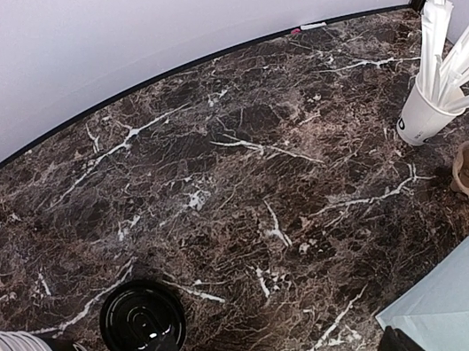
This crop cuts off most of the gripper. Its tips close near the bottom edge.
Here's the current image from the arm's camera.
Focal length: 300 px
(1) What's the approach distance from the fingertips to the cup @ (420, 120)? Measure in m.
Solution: about 0.356 meters
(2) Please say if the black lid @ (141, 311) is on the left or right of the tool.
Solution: left
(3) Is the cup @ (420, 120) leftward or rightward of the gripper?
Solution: right
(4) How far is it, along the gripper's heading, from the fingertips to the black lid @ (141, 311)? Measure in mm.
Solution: about 136 millimeters
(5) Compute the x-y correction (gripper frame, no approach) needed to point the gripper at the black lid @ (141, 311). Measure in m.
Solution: 0.137 meters left and 0.138 meters down
